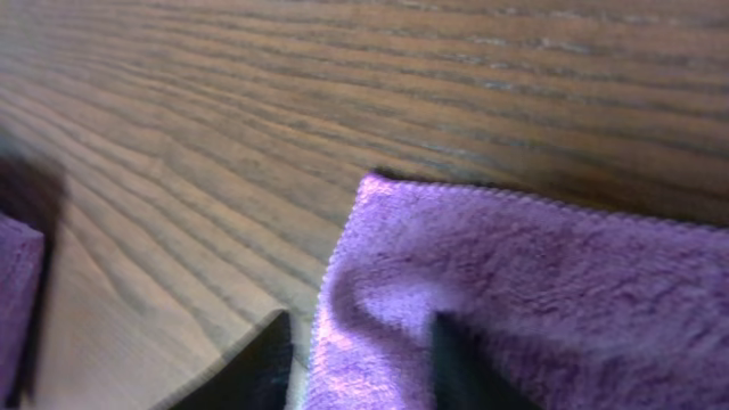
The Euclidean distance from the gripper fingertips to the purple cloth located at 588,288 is 54 mm.
